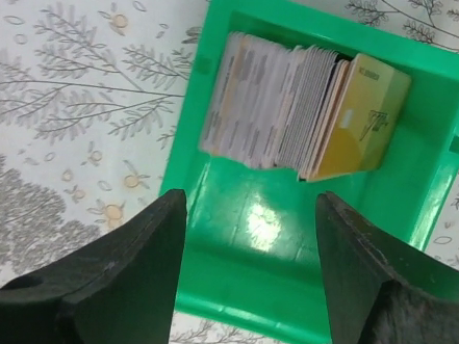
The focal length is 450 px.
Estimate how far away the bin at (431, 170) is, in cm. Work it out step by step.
Physical size ≈ 11.9 cm
Opposite edges: (174, 136), (436, 219)
Apparent size = √((436 - 174)² + (219 - 136)²) = 275 px
Distance = focal length × physical size / apparent size = 450 × 11.9 / 275 = 19.5 cm
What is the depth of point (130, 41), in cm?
26.4
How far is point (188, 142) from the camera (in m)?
0.19
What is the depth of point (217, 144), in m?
0.20
